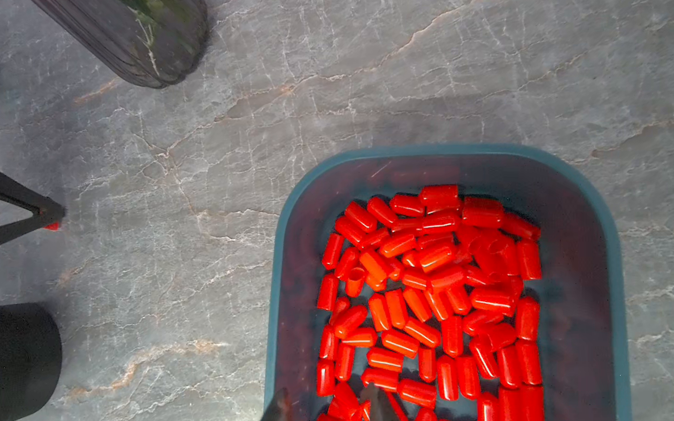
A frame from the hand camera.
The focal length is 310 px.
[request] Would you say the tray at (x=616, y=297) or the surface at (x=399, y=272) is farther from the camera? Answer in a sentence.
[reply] The surface at (x=399, y=272) is more distant.
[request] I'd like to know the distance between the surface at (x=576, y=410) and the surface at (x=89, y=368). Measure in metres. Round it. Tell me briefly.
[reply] Looks like 0.36 m.
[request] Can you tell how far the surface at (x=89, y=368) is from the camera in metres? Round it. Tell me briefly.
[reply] 0.27 m or so.
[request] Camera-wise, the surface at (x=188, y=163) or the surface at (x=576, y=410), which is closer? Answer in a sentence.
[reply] I'd say the surface at (x=576, y=410).
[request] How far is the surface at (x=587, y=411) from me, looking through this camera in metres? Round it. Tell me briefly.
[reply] 0.15 m or so.
